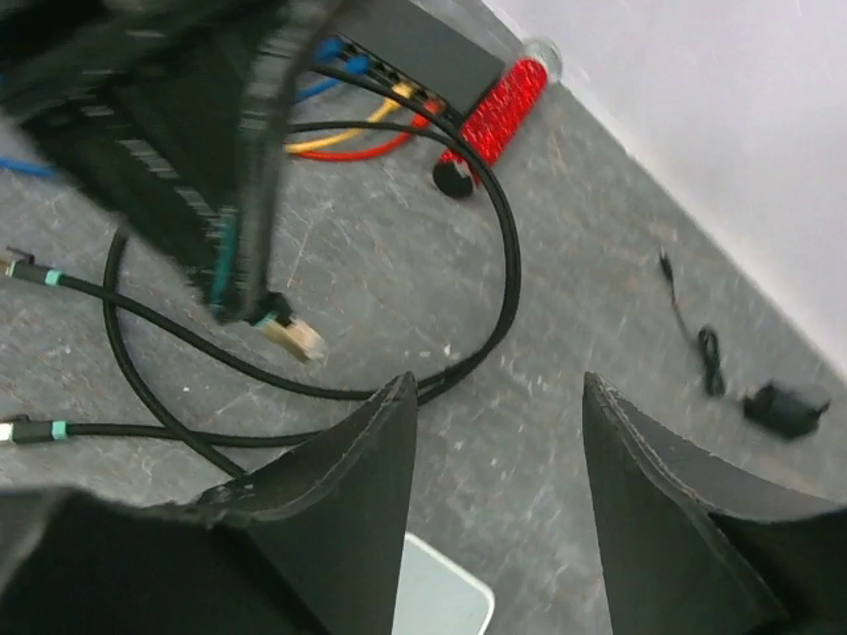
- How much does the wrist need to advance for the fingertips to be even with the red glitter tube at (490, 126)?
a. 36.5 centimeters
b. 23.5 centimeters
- a
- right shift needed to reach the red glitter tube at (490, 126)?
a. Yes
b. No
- b
